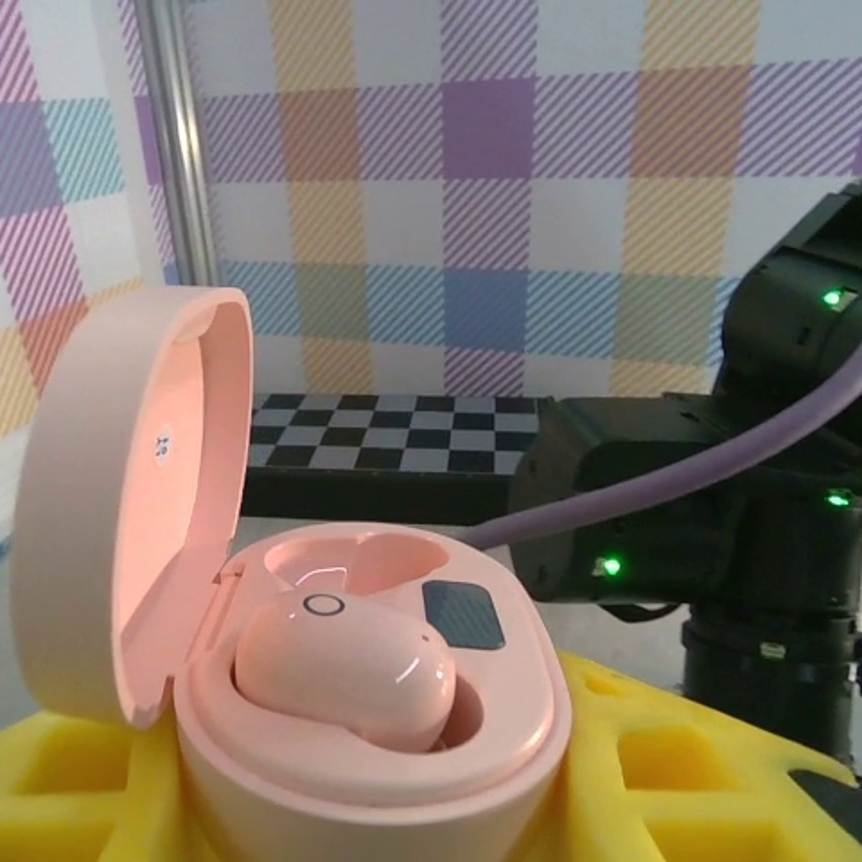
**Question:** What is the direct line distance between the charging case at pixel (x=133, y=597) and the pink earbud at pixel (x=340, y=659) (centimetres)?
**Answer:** 3.0

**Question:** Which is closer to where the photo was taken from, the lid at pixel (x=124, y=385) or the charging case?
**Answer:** lid

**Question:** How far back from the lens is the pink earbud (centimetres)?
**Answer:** 6.3

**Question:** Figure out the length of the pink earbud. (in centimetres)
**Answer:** 2.1

